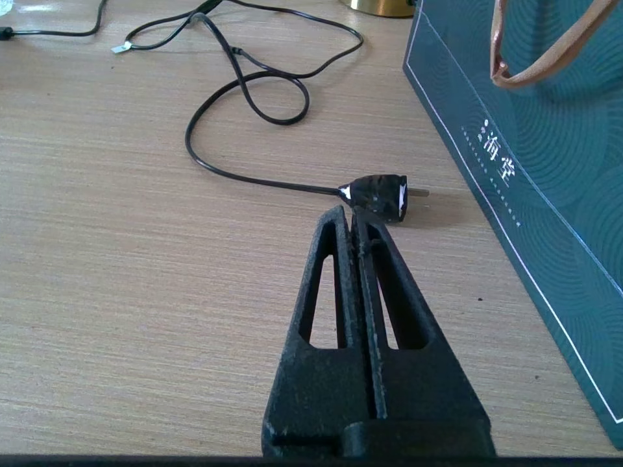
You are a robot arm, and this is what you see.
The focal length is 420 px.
Which of the point at (x=204, y=311) and the point at (x=178, y=182) is the camera farther from?

point at (x=178, y=182)

Find the depth of the point at (x=6, y=324). [cm] Digits only.

23.5

i need the depth for the point at (x=438, y=115)
[cm] Digits only.

32.5

What's the as-the-crow-flies distance from the point at (x=294, y=428) to the point at (x=438, y=115)? [cm] Digits only.

30.3

